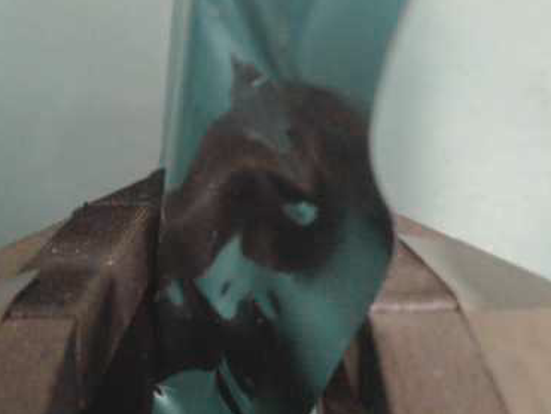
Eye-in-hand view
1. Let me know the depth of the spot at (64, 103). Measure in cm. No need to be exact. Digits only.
20
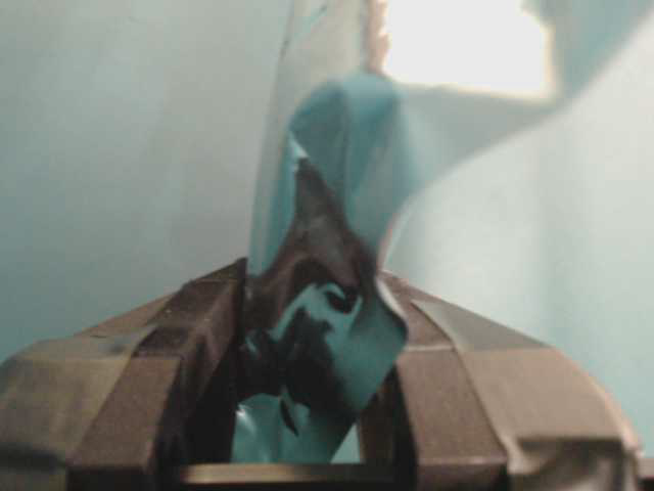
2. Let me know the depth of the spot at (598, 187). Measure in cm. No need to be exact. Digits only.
24
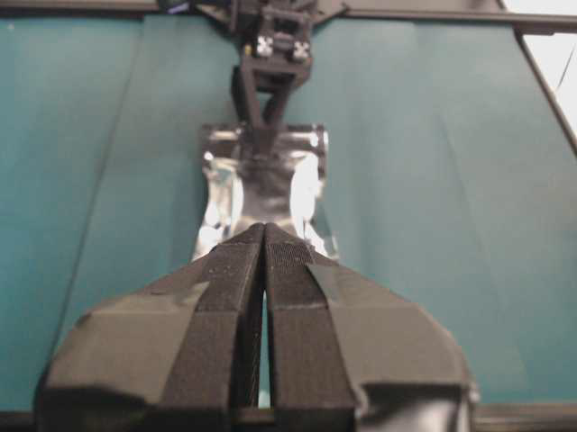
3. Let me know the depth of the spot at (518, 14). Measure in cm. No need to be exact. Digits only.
82
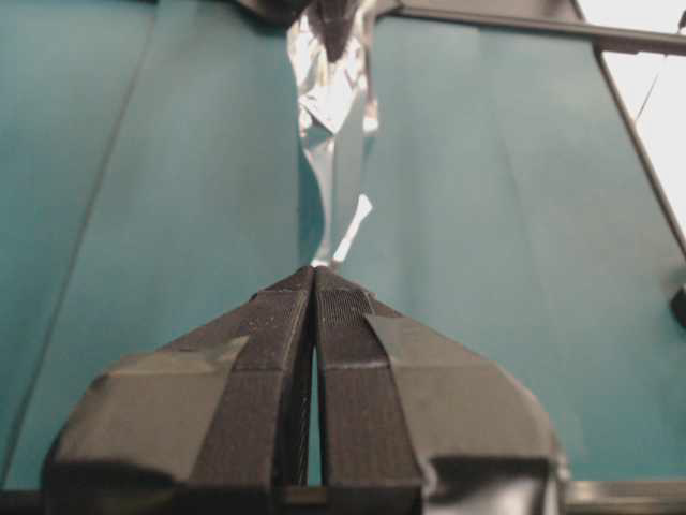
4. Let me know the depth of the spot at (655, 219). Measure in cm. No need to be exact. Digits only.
61
